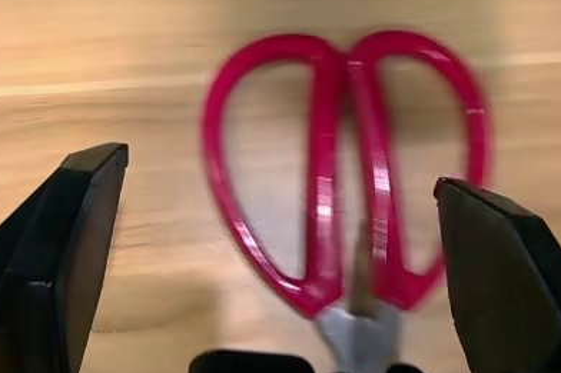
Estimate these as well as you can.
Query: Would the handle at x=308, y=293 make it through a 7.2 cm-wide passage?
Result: yep
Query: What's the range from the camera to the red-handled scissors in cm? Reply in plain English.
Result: The red-handled scissors lie at roughly 15.2 cm from the camera.
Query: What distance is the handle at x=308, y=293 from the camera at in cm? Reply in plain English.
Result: The image puts the handle at x=308, y=293 at a depth of 15.3 cm.
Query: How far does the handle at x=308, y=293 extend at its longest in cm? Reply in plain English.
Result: Physically, the handle at x=308, y=293 is about 7.4 cm in length.
